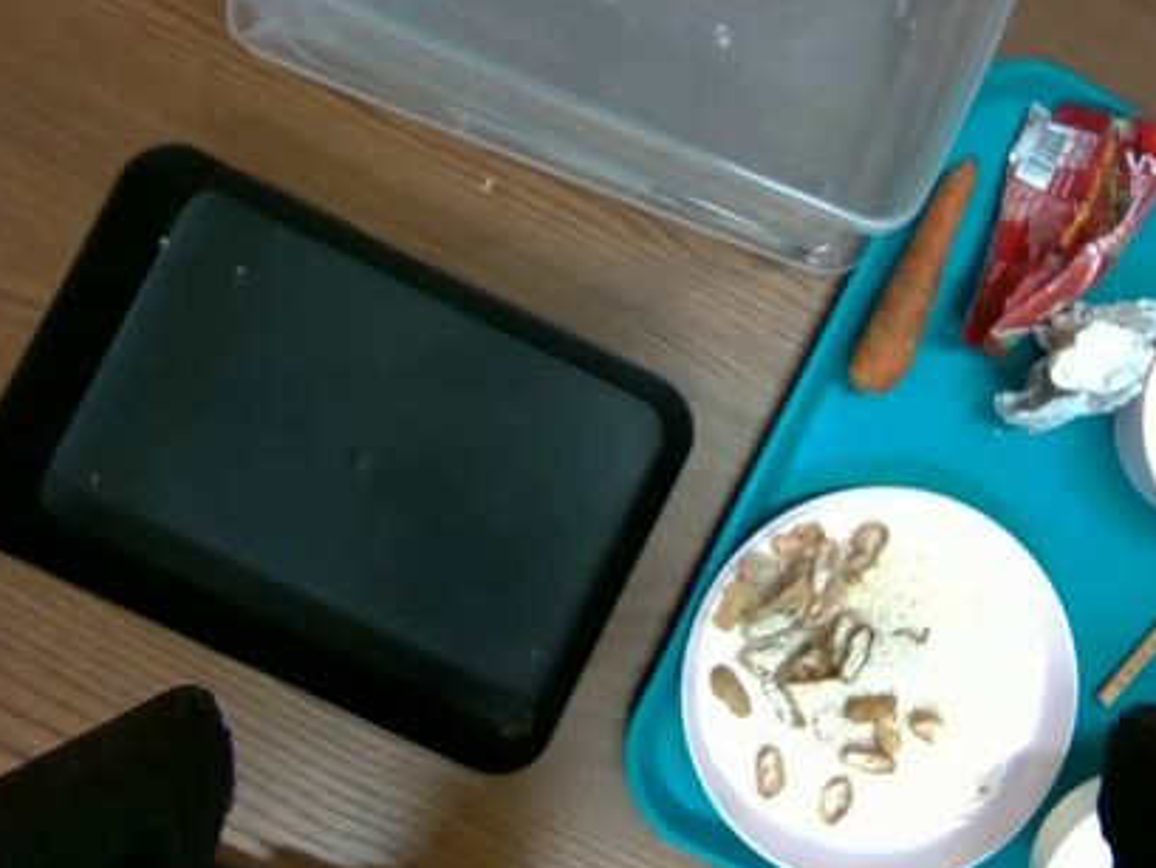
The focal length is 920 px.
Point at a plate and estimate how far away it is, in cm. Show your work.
Location: (939, 812)
Edge pixels: (682, 689), (1075, 689)
Span in the image = 1075 - 682 = 393 px
True span ~ 18.4 cm
Distance from the camera = focal length * true span / span in the image = 920 * 18.4 / 393 = 43.1 cm
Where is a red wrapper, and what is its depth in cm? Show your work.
Location: (1092, 156)
Edge pixels: (1025, 335), (1108, 113)
Span in the image = sqrt((1108 - 1025)**2 + (335 - 113)**2) = 237 px
True span ~ 11.7 cm
Distance from the camera = focal length * true span / span in the image = 920 * 11.7 / 237 = 45.4 cm
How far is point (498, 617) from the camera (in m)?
0.427
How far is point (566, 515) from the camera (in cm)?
43.0
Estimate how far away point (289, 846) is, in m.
0.419
